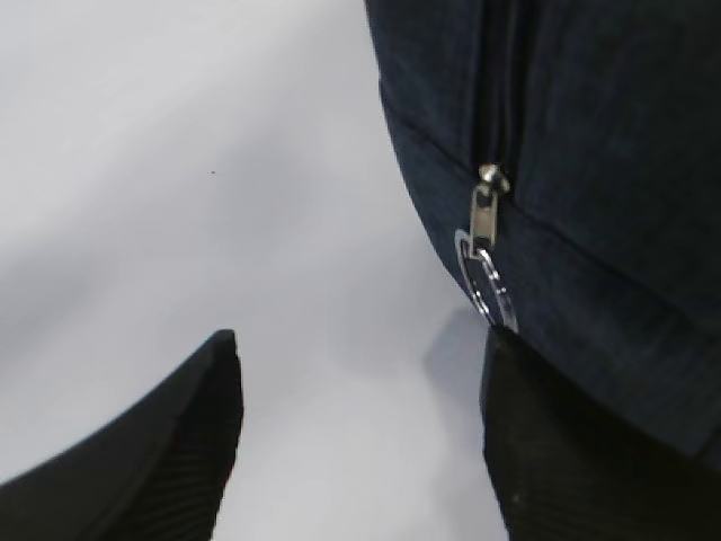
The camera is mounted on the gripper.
The distance between the lens and point [531, 126] is 3.3 inches.
Point [291, 136] appears at a camera distance of 11.0 inches.
The camera sees point [535, 503] at a depth of 3.6 inches.
